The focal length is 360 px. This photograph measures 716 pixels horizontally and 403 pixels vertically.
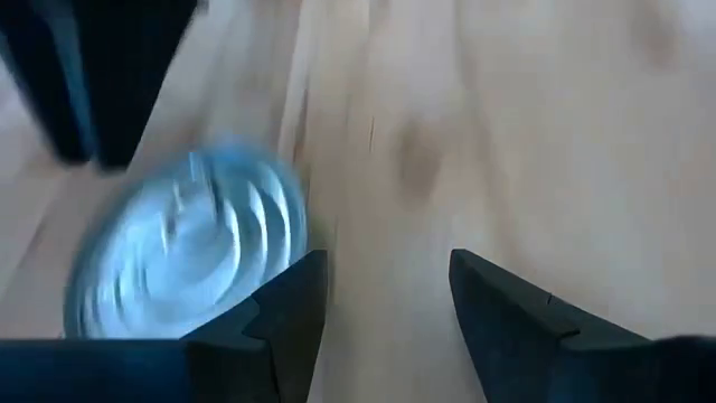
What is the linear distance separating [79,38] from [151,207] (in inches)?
2.37

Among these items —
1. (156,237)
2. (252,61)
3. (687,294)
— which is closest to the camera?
(687,294)

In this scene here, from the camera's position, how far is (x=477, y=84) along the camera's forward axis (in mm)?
163

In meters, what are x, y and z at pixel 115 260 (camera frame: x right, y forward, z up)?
(-0.089, 0.130, -0.020)

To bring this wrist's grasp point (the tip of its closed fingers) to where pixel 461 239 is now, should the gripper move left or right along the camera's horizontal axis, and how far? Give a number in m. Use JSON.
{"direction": "right", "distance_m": 0.026}

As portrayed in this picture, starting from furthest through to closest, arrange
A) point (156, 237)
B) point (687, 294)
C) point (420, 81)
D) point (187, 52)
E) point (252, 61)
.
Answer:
point (187, 52), point (252, 61), point (420, 81), point (156, 237), point (687, 294)

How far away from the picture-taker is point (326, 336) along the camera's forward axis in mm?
125

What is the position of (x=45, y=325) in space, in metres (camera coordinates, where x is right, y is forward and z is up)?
(-0.135, 0.154, -0.052)

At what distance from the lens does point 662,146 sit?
129 mm

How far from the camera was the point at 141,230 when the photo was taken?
0.434 feet

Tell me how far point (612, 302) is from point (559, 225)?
2.8 cm

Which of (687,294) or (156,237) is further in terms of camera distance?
(156,237)

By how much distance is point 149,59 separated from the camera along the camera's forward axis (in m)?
0.14

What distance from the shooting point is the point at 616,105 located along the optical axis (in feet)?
0.46

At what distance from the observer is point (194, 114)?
0.654 ft

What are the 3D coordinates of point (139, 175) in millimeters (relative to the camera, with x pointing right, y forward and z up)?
(-114, 185, 15)

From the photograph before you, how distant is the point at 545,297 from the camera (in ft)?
0.24

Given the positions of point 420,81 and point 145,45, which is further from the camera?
point 420,81

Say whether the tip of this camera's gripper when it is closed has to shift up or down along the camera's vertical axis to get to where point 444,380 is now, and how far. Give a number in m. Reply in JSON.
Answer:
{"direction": "down", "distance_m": 0.034}

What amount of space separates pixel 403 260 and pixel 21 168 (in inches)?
9.23

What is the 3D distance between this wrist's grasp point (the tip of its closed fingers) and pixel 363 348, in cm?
3.2

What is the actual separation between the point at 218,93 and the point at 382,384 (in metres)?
0.17

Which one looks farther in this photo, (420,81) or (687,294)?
(420,81)

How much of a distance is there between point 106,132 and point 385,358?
131 mm

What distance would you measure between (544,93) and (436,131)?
0.156 ft

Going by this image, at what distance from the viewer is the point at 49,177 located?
0.20 metres

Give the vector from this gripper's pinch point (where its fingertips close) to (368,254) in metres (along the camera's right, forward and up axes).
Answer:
(-0.007, 0.026, 0.000)
